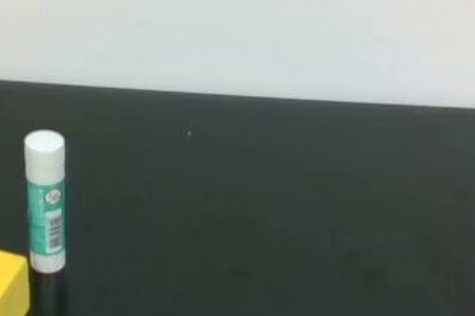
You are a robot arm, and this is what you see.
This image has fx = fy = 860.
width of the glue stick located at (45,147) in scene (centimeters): 2
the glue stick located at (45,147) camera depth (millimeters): 419
